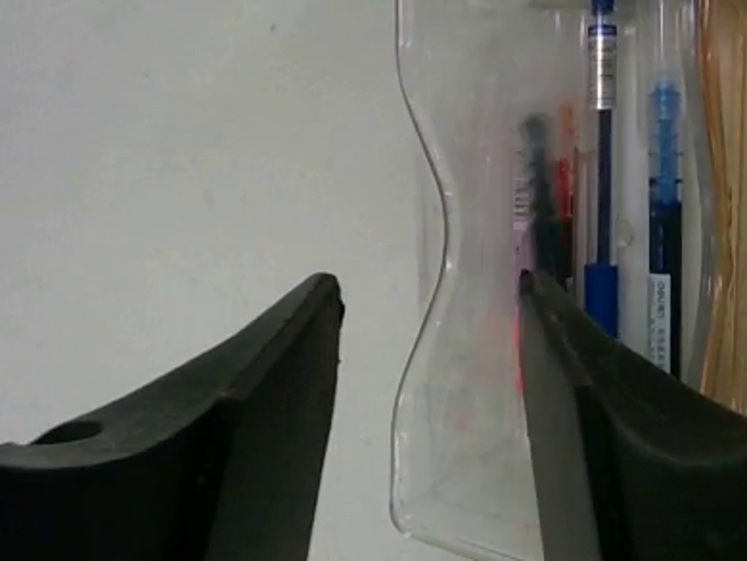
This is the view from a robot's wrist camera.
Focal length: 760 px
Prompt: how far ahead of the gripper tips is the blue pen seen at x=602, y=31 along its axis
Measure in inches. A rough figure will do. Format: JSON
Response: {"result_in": 4}

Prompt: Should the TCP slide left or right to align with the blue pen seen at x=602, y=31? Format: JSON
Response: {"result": "right"}

